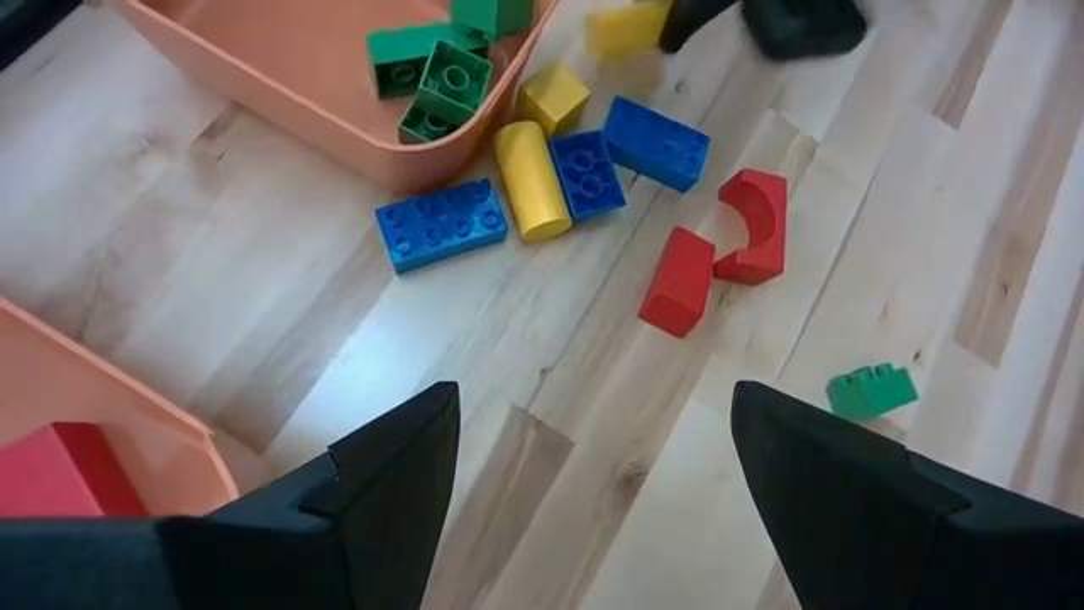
Q: I'd like the real length of the yellow block at pixel (536,197), please. Report lengths in centimetres. Roughly is fine. Return JSON.
A: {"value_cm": 7}
Q: Test: the red block at pixel (674,299) width greater than 1cm? Return JSON.
A: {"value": true}
Q: The small yellow plastic brick at pixel (554,94) width? Report lengths in centimetres. Roughly is fine. Return JSON.
A: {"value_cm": 3}
Q: Planning a pinch grasp on the yellow block at pixel (536,197): how wide is it? Report lengths in centimetres. Roughly is fine. Return JSON.
A: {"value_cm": 3}
